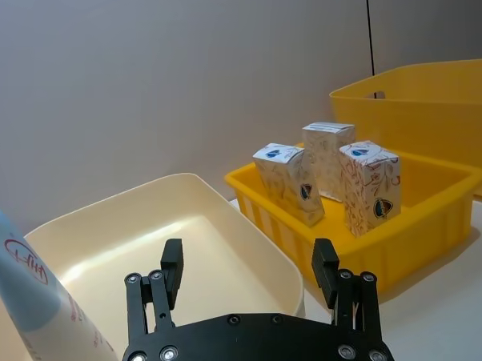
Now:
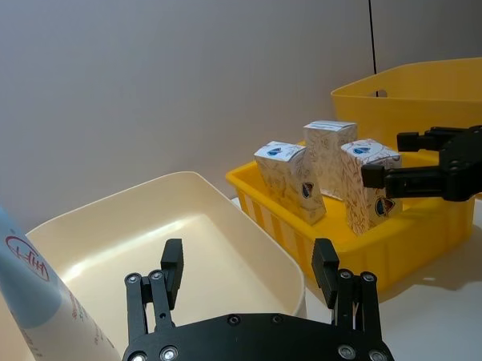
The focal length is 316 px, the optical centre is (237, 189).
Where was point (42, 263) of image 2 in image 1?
[40, 266]
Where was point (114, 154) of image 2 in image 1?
[113, 156]
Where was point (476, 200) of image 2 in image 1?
[474, 202]
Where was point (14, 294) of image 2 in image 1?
[12, 298]
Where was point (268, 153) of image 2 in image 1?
[267, 155]
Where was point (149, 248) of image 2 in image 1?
[148, 249]
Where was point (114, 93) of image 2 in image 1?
[112, 95]
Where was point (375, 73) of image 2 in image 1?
[373, 74]
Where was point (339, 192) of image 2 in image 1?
[337, 194]
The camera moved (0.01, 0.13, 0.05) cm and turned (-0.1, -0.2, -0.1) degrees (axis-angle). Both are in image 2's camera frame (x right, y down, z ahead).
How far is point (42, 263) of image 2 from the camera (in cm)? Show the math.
In image 1: (40, 266)
Lens distortion: small
Without the rotation = (40, 266) rotated by (0.1, 0.2, 0.1) degrees = (41, 265)
Shift in y = 265 - 263 = 2 px, too small to triangulate
Depth ≈ 21.5 cm
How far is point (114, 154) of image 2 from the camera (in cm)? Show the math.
In image 1: (113, 156)
Lens distortion: small
Without the rotation = (113, 156) rotated by (0.1, 0.2, 0.1) degrees = (114, 155)
Shift in y = 155 - 154 = 1 px, too small to triangulate
Depth ≈ 43.8 cm
